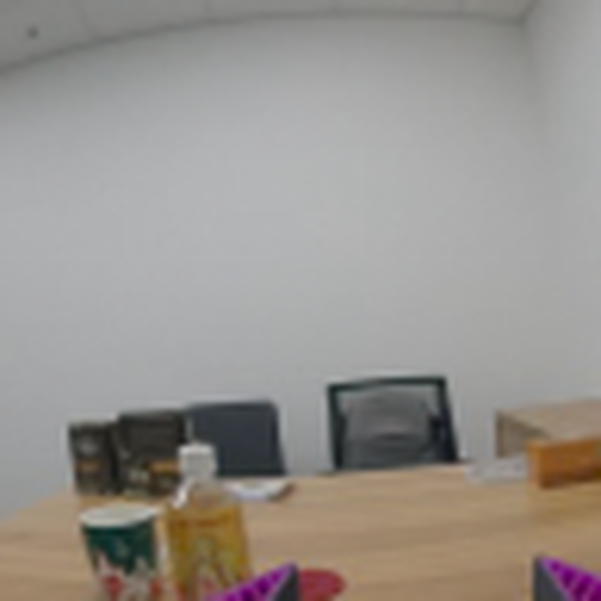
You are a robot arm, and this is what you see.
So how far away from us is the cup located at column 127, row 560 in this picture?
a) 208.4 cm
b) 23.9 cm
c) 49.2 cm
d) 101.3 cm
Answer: c)
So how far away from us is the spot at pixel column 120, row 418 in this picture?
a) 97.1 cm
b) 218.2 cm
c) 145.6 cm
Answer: a)
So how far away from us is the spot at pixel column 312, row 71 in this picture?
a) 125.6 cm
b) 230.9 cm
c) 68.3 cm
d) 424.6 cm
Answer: b)
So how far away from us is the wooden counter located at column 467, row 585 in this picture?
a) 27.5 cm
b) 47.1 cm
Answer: b)
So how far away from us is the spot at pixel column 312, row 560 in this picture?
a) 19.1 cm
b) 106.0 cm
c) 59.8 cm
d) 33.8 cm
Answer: c)
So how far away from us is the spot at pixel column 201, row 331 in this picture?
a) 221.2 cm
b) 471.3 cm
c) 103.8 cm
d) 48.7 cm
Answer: a)
